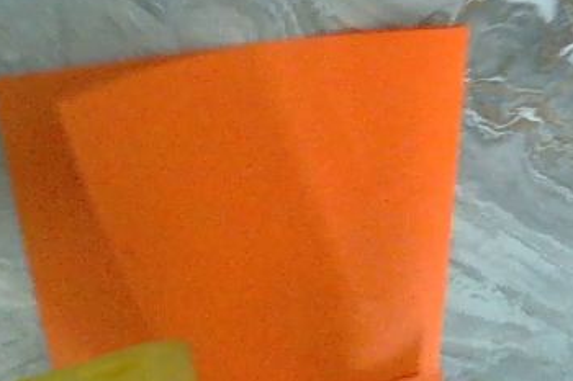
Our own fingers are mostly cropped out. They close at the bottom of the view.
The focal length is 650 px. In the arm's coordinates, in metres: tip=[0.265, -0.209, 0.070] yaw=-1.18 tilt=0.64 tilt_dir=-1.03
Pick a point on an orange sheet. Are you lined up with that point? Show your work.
Orange sheet: at (243, 203)
Where the gripper would land if lowered straight down: (232, 222)
Offset right in the image ≈ 0.003 m
Offset up in the image ≈ 0.004 m
Image right, in the arm's axes = (cos(yaw), sin(yaw)) = (cos(-1.18), sin(-1.18)) = (0.381, -0.925)
Image up, in the arm's axes = (-sin(yaw), cos(yaw)) = (0.925, 0.381)
Move = offset right * image right + offset up * image up = 0.003 * (0.381, -0.925) + 0.004 * (0.925, 0.381) = (0.005, -0.001) m
New position = tip + move = (0.265, -0.209) + (0.005, -0.001) = (0.270, -0.210) m
Distance to move = sqrt(0.005^2 + (-0.001)^2) = 0.005 m
Lined up (within 0.02 m)? 0.005 < 0.02, so yes
